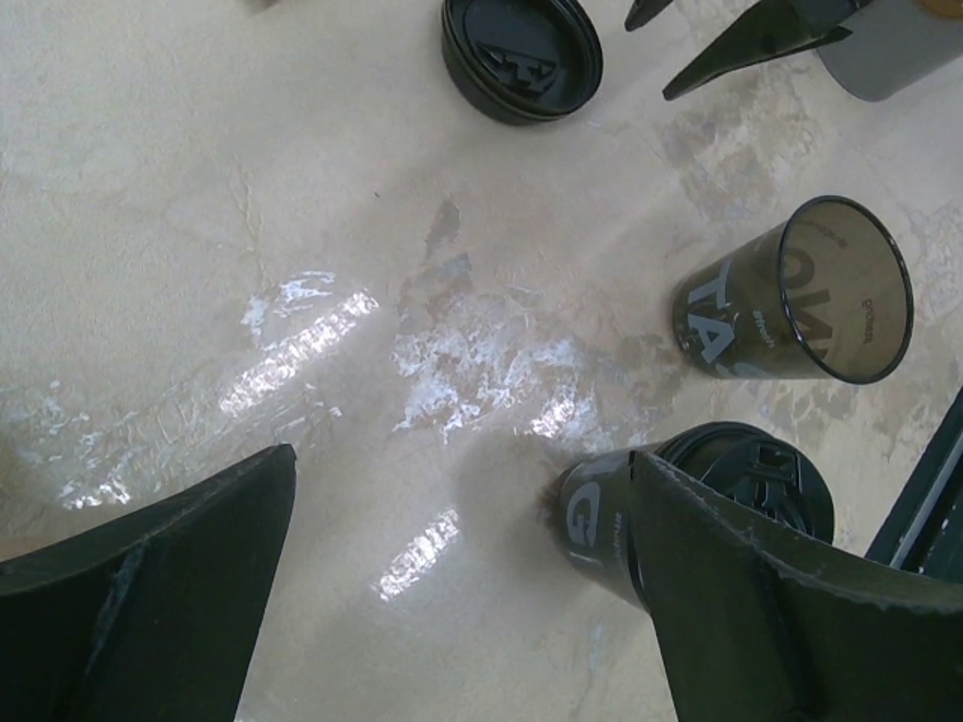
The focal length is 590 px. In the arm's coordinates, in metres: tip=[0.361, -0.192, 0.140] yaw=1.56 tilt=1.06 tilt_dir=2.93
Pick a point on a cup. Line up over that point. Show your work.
Cup: pixel (810, 301)
Where the gripper would land: (375, 468)
Error right in the picture ≈ 0.232 m
Error up in the picture ≈ 0.092 m
Picture right, in the arm's axes = (cos(yaw), sin(yaw)) = (cos(1.56), sin(1.56)) = (0.011, 1.000)
Picture up, in the arm's axes = (-sin(yaw), cos(yaw)) = (-1.000, 0.011)
Move = error right · picture right + error up · picture up = 0.232 · (0.011, 1.000) + 0.092 · (-1.000, 0.011) = (-0.089, 0.233) m
New position = tip + move = (0.361, -0.192) + (-0.089, 0.233) = (0.272, 0.041) m
Length of the move = √((-0.089)² + 0.233²) = 0.249 m
Lined up before the move (within 0.02 m)? 0.249 ≥ 0.02, so no
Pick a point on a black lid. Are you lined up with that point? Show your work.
Black lid: pixel (522, 59)
Where the gripper would land: (375, 468)
Error right in the picture ≈ 0.066 m
Error up in the picture ≈ 0.213 m
Picture right, in the arm's axes = (cos(yaw), sin(yaw)) = (cos(1.56), sin(1.56)) = (0.011, 1.000)
Picture up, in the arm's axes = (-sin(yaw), cos(yaw)) = (-1.000, 0.011)
Move = error right · picture right + error up · picture up = 0.066 · (0.011, 1.000) + 0.213 · (-1.000, 0.011) = (-0.212, 0.068) m
New position = tip + move = (0.361, -0.192) + (-0.212, 0.068) = (0.149, -0.124) m
Length of the move = √((-0.212)² + 0.068²) = 0.223 m
Lined up (within 0.02 m)? 0.223 ≥ 0.02, so no
